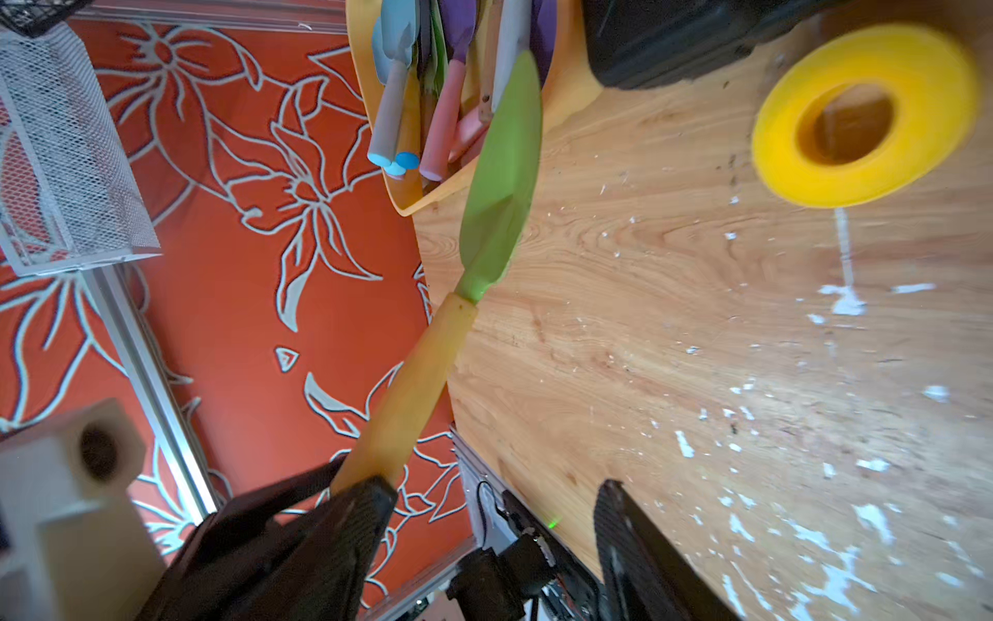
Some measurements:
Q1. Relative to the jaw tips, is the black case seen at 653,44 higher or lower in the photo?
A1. Higher

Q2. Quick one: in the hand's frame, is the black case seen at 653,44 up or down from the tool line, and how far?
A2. Up: 113 mm

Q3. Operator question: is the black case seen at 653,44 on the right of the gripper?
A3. Yes

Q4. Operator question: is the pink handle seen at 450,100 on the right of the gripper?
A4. No

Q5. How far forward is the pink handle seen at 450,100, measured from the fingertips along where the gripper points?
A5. About 319 mm

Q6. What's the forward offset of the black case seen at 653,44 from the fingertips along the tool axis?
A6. About 113 mm

